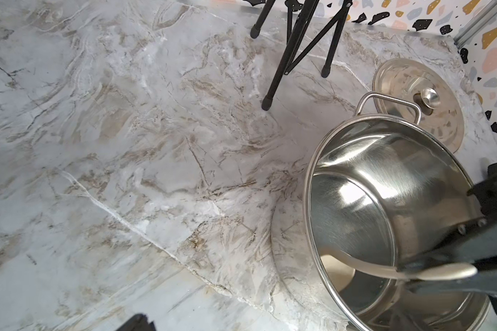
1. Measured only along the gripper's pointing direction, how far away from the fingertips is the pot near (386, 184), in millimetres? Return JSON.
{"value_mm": 335}
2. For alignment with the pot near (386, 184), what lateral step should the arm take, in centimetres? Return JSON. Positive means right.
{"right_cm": 20.8}
